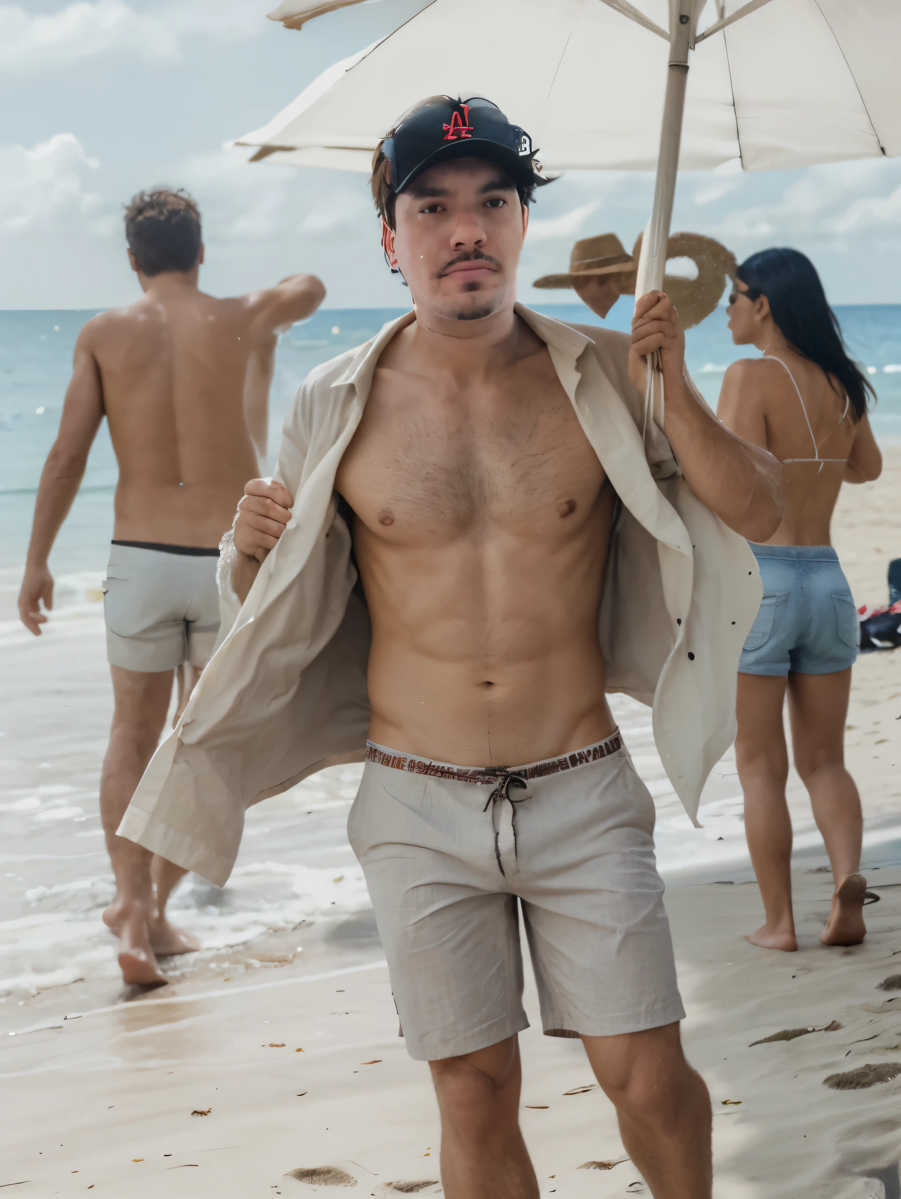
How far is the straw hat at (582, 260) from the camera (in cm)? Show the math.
Endpoints: (532, 283), (636, 264)
True span ≈ 30.3 cm
Span in the image = √((636 − 532)² + (283 − 264)²) = 106 px
Focal length ≈ 1170 px
Depth = focal length × true span / span in the image = 1170 × 30.3 / 106 = 334.4 cm
